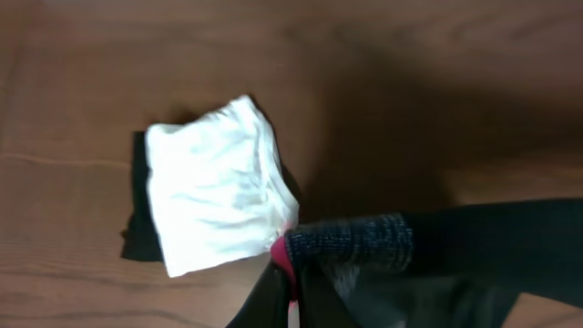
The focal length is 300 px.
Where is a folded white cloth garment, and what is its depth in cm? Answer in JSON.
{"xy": [214, 186], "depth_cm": 41.8}
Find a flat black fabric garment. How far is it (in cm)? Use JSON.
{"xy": [137, 219], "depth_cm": 43.4}
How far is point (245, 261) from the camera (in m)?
0.470
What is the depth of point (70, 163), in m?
0.521
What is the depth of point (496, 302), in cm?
41.6
